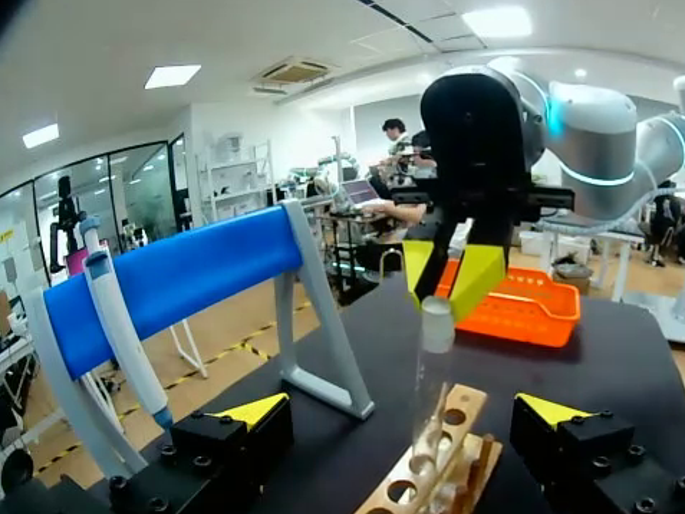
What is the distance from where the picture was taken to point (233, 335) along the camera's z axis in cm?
218.7

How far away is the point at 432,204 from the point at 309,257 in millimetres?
159

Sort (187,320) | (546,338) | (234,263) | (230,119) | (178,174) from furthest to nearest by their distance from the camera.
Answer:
1. (178,174)
2. (230,119)
3. (187,320)
4. (546,338)
5. (234,263)

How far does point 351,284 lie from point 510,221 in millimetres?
2421

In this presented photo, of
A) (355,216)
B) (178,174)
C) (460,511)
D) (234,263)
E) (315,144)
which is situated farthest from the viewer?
(315,144)

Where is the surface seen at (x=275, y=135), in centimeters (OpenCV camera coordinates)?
(-127.9, -218.5, 513.3)

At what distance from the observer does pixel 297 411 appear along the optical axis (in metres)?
0.380

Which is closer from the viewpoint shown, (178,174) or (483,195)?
(483,195)

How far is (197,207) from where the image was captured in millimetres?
4453

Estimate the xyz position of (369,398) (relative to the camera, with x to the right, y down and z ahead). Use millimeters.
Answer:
(31, 181, 361)

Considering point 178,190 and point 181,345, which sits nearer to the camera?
point 181,345

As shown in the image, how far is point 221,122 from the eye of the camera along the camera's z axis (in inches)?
172.07

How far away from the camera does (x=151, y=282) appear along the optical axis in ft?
0.710

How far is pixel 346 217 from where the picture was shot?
2100 mm

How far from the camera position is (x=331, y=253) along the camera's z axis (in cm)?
329.1

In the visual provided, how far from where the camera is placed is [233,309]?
2674mm

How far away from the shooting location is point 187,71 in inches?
105.79

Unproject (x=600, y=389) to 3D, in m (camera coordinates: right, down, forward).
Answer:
(0.358, 0.184, 0.283)

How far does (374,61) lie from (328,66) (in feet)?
2.063

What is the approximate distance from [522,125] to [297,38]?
3.381 metres

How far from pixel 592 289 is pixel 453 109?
2.798 metres

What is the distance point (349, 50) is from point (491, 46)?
5.642 feet

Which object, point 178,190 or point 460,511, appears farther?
point 178,190
